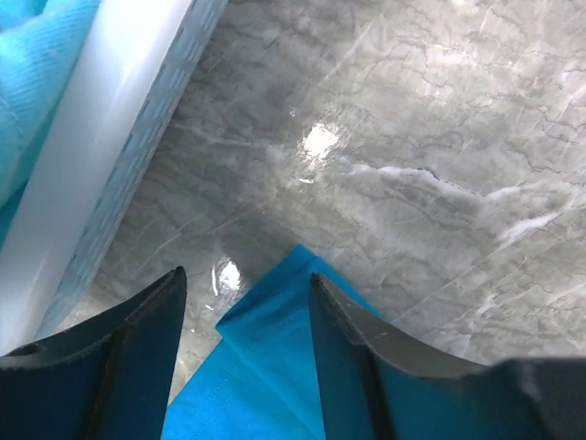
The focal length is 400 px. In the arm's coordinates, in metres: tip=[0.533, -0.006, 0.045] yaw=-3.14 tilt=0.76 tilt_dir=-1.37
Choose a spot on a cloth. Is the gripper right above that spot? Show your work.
Cloth: pixel (12, 42)
Going straight down, the gripper lands at: (261, 265)
Gap right in the picture: about -0.012 m
Gap up in the picture: about 0.057 m
Picture right, in the arm's axes = (cos(yaw), sin(yaw)) = (cos(-3.14), sin(-3.14)) = (-1.000, -0.002)
Picture up, in the arm's axes = (-sin(yaw), cos(yaw)) = (0.002, -1.000)
Move = gap right * picture right + gap up * picture up = -0.012 * (-1.000, -0.002) + 0.057 * (0.002, -1.000) = (0.012, -0.057) m
New position = tip + move = (0.533, -0.006) + (0.012, -0.057) = (0.545, -0.063) m
Distance to move = sqrt(0.012^2 + (-0.057)^2) = 0.058 m
Lined up (within 0.02 m)? 0.058 >= 0.02, so no
